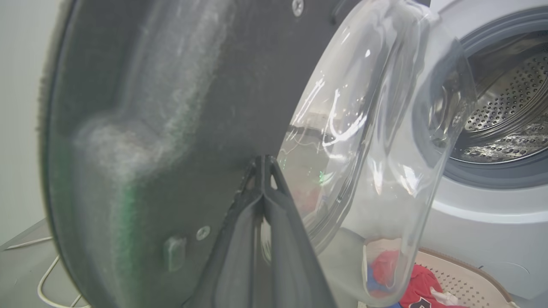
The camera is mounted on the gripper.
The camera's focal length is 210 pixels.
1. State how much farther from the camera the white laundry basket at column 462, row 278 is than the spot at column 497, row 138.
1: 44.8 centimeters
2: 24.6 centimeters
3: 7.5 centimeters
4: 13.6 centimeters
3
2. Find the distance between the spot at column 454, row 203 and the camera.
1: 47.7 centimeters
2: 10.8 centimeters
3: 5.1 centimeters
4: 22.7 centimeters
1
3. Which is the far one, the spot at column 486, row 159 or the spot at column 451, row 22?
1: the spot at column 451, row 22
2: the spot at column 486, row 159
2
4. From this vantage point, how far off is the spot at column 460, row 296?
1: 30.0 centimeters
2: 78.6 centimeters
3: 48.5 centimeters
3
